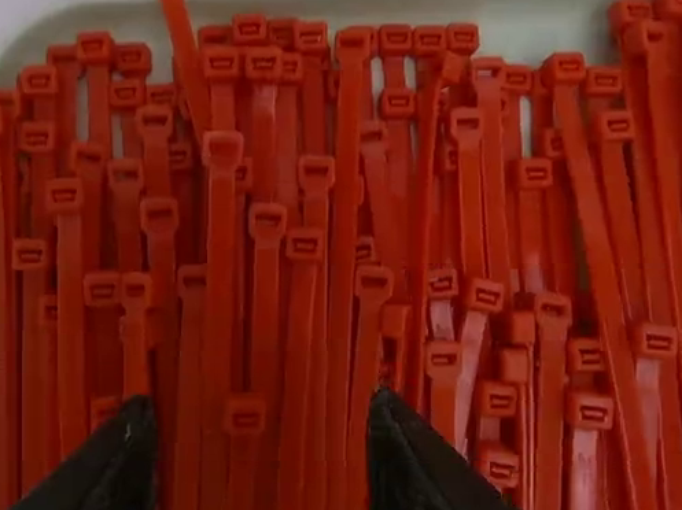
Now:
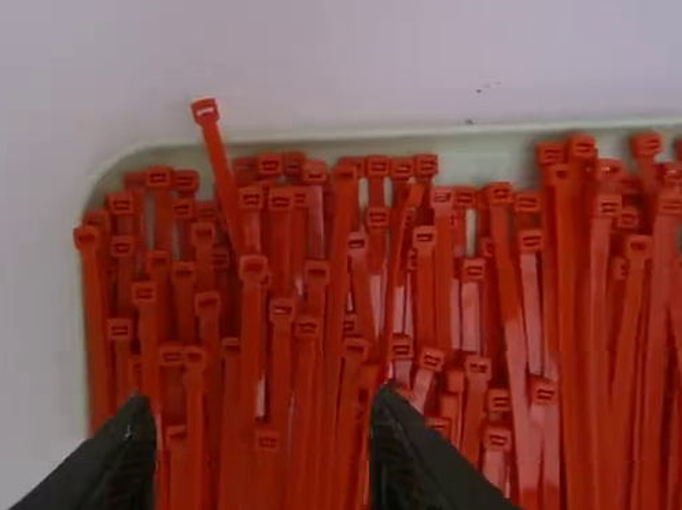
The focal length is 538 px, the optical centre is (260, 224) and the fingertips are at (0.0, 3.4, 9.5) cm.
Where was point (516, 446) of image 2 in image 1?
[620, 421]
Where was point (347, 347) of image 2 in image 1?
[363, 280]
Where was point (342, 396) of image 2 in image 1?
[357, 351]
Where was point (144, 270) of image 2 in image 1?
[67, 168]
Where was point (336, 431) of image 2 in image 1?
[350, 401]
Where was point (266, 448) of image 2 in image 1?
[244, 429]
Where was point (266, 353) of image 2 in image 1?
[244, 283]
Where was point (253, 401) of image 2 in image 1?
[224, 356]
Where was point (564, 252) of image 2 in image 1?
[664, 143]
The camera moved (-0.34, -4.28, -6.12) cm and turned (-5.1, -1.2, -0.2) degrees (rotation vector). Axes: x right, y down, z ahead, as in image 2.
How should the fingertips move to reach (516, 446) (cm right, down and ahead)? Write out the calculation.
Same point in image 1: (620, 421)
Lens distortion: small
Corrected for the turn = (620, 421) rotated by (5.1, 1.2, 0.2) degrees = (625, 372)
Shift in x = 625 - 516 = 109 px
Pixels from centre = 625 - 260 = 365 px
Depth = (focal length * move right - pixels from centre * move ahead) / shift = (538 * (-0.34) - 365 * (-6.12)) / 109 = (-182.92 - (-2233.8)) / 109 = 2050.88 / 109 = 18.8 cm
Right of the camera ~ 9.1 cm
Down from the camera ~ 7.9 cm
Offset = (right, down, depth) - fingertips = (9.1, 7.9, 18.8) - (0.0, 3.4, 9.5) = (9.1, 4.5, 9.3) cm
Between the fingers? no
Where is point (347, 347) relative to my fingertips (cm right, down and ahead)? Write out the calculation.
Same point in image 1: (363, 280)
Lens distortion: small
Corrected for the turn = (363, 280) rotated by (5.1, 1.2, 0.2) degrees = (374, 232)
Shift in y = 232 - 347 = -115 px
Pixels from centre = 232 - 224 = 8 px
Depth = (focal length * move down - pixels from centre * move ahead) / shift = (538 * (-4.28) - 8 * (-6.12)) / (-115) = (-2302.64 - (-48.96)) / (-115) = -2253.68 / (-115) = 19.6 cm
Right of the camera = (x - centre x) * depth / focal length = (347 - 260) * 19.6 / 538 = 3.2 cm
Down from the camera = (y - centre y) * depth / focal length = (347 - 224) * 19.6 / 538 = 4.5 cm
Offset = (right, down, depth) - fingertips = (3.2, 4.5, 19.6) - (0.0, 3.4, 9.5) = (3.2, 1.1, 10.1) cm
Between the fingers? no
